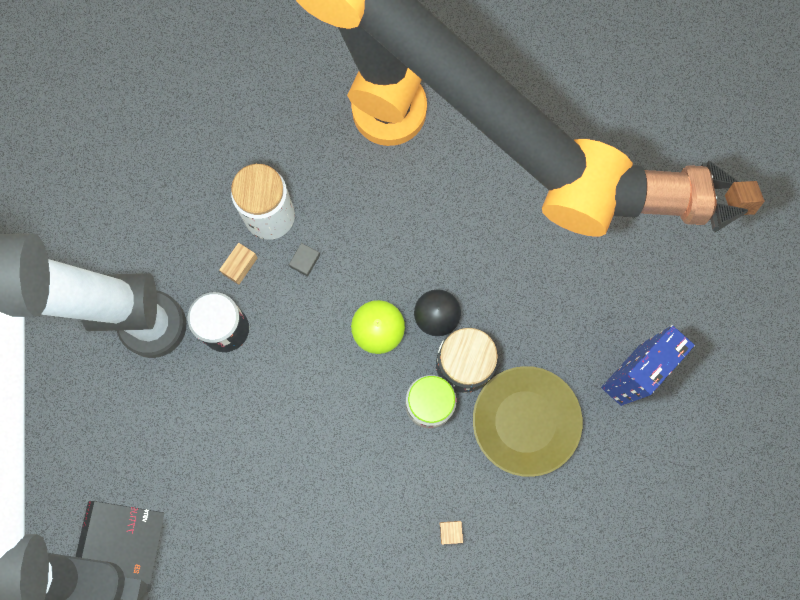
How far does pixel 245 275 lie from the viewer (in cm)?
152.6

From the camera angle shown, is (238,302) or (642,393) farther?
(238,302)

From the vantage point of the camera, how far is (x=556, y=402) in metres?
1.48

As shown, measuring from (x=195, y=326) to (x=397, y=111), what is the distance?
42.7cm

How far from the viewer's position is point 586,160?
127.4 cm

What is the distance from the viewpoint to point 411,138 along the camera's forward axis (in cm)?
156.4

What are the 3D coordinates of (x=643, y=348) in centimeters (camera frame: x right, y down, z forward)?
(35.3, 7.0, 141.2)

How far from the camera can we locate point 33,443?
1.48 m

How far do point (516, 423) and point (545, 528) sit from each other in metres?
0.16

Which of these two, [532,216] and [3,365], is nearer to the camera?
[3,365]

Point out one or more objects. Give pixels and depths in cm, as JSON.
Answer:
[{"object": "jar", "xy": [430, 401], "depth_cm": 139.4}, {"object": "box", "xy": [648, 366], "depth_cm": 132.1}]

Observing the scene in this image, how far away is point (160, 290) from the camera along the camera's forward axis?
152.1 centimetres

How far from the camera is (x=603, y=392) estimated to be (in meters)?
1.49

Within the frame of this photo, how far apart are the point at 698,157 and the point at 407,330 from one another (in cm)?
54.6

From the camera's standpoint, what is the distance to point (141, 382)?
58.81 inches

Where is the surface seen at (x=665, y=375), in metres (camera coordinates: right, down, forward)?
(0.359, 0.102, 1.319)

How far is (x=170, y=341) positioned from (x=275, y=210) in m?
0.26
